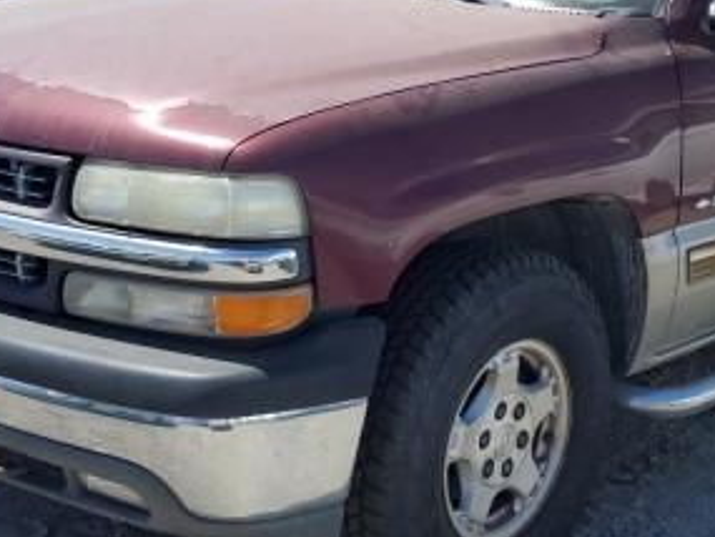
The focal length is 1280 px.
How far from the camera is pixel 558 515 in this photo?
127 inches

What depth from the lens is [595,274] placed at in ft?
10.8

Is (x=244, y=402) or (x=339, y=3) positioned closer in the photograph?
(x=244, y=402)

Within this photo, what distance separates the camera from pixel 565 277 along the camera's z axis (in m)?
3.01

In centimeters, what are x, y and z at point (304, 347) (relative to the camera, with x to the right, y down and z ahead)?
(-10, 15, 252)

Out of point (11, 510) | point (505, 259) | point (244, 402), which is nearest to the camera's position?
point (244, 402)

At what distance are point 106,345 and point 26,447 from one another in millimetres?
301

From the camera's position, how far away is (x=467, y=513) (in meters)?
3.02

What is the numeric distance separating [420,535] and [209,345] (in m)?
0.67

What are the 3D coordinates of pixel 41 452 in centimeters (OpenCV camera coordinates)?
(-63, 37, 265)

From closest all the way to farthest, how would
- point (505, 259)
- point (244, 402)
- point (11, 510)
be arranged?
1. point (244, 402)
2. point (505, 259)
3. point (11, 510)

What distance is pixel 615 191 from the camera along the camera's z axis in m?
3.10

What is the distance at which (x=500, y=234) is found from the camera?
3057 millimetres

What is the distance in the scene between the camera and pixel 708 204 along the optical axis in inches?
133

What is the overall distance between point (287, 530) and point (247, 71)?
96cm

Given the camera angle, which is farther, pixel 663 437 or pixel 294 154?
pixel 663 437

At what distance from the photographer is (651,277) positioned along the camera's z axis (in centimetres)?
328

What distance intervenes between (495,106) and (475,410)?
697mm

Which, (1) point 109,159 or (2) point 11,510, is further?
(2) point 11,510

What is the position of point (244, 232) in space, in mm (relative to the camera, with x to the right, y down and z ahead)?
(-213, -70, 2458)

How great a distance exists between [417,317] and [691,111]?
104 cm

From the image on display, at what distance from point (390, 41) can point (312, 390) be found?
0.91 metres

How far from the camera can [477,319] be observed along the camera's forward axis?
2.78 m
